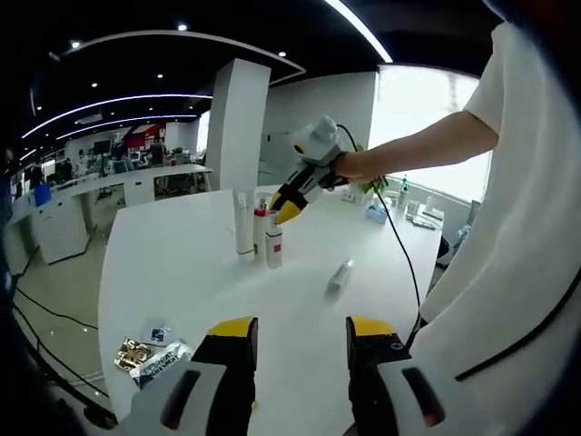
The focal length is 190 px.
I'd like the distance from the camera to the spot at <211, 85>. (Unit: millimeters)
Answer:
3147 mm
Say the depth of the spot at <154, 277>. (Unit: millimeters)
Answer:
336 mm
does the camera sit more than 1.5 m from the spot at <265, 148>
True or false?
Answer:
true
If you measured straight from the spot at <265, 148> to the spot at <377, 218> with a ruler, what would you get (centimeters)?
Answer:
316.2 cm
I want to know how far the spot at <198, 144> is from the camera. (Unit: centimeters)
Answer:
483.9 cm
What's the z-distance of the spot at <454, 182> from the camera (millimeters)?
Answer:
1695 mm
